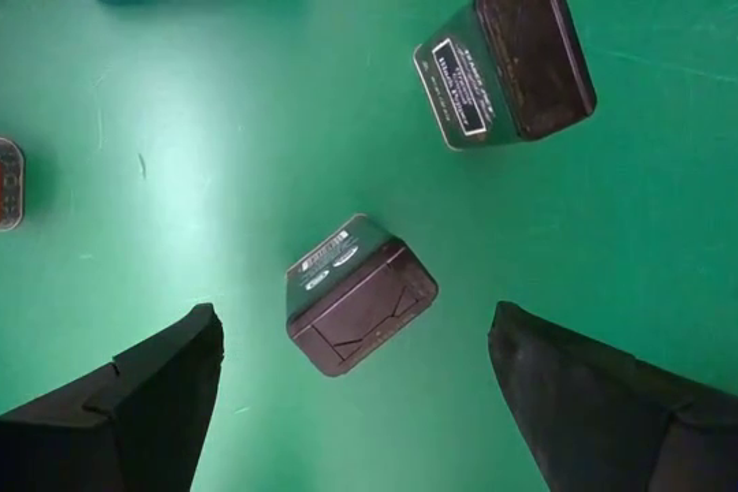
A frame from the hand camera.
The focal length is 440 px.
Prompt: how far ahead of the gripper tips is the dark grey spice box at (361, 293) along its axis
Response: Approximately 55 mm

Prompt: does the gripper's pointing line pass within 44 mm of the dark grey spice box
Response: Yes

